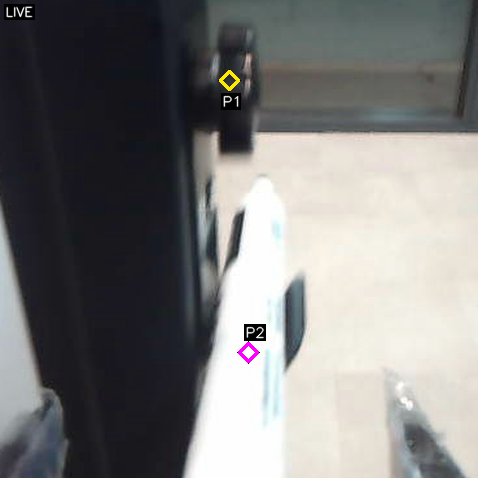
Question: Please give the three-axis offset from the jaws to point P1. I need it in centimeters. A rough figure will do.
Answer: right by 0, up by 5 and forward by 2

